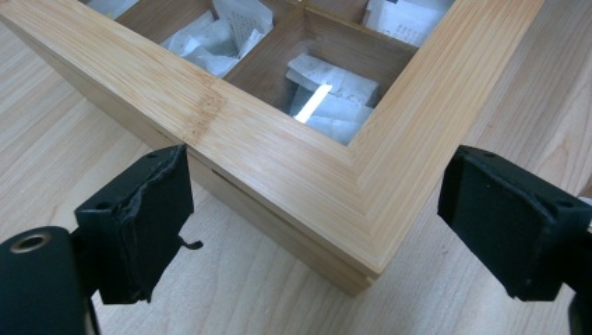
**Question:** How far back from the lens is the spot at pixel (494, 134)?
a: 31.2 cm
b: 10.0 cm
c: 5.6 cm
d: 17.6 cm
**Answer:** d

**Question:** How far is the spot at pixel (130, 159) from me, looking through this camera?
a: 19.4 cm
b: 42.2 cm
**Answer:** a

**Question:** What's the z-distance of the spot at pixel (320, 91) from the camera?
a: 20.9 cm
b: 13.4 cm
c: 51.1 cm
d: 32.7 cm
**Answer:** b

**Question:** Which has the lower depth value, the spot at pixel (259, 151) or the spot at pixel (120, 43)?
a: the spot at pixel (259, 151)
b: the spot at pixel (120, 43)
**Answer:** a

